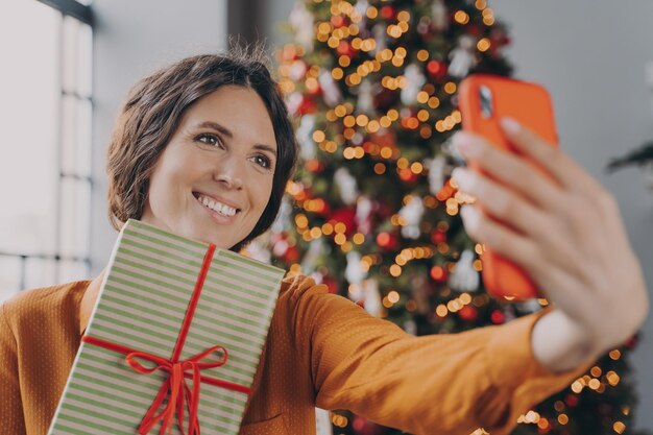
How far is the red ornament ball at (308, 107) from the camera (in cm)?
320.7
